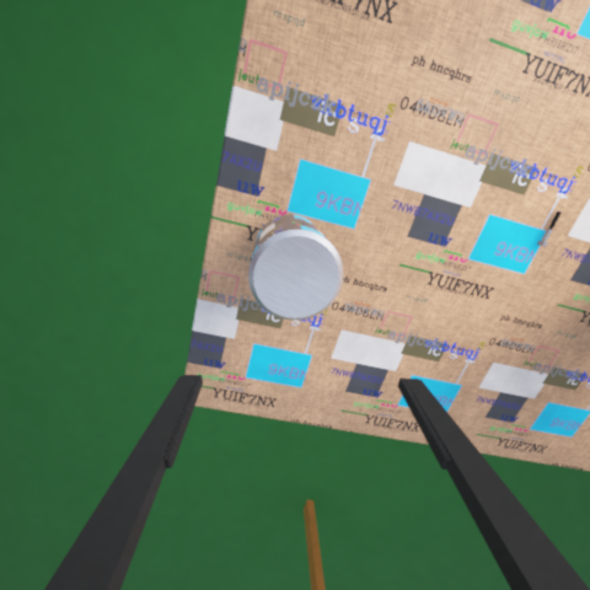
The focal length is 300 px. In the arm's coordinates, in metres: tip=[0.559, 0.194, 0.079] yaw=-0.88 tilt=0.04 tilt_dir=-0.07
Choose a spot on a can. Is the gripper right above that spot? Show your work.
Can: pixel (294, 269)
Spot straight below the gripper: (287, 284)
Offset right in the image ≈ 0.005 m
Offset up in the image ≈ 0.013 m
Image right, in the arm's axes = (cos(yaw), sin(yaw)) = (cos(-0.88), sin(-0.88)) = (0.637, -0.771)
Image up, in the arm's axes = (-sin(yaw), cos(yaw)) = (0.771, 0.637)
Move = offset right × image right + offset up × image up = 0.005 × (0.637, -0.771) + 0.013 × (0.771, 0.637) = (0.013, 0.004) m
Target = tip + move = (0.559, 0.194) + (0.013, 0.004) = (0.572, 0.198) m
Length of the move = √(0.013² + 0.004²) = 0.014 m
Lined up (within 0.02 m)? 0.014 < 0.02, so yes
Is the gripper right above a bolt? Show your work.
Bolt: pixel (550, 230)
Spot straight below the gripper: (287, 284)
Offset right in the image ≈ 0.297 m
Offset up in the image ≈ 0.033 m
Image right, in the arm's axes = (cos(yaw), sin(yaw)) = (cos(-0.88), sin(-0.88)) = (0.637, -0.771)
Image up, in the arm's axes = (-sin(yaw), cos(yaw)) = (0.771, 0.637)
Move = offset right × image right + offset up × image up = 0.297 × (0.637, -0.771) + 0.033 × (0.771, 0.637) = (0.215, -0.208) m
Target = tip + move = (0.559, 0.194) + (0.215, -0.208) = (0.774, -0.014) m
Length of the move = √(0.215² + (-0.208)²) = 0.299 m
Lined up (within 0.02 m)? 0.299 ≥ 0.02, so no
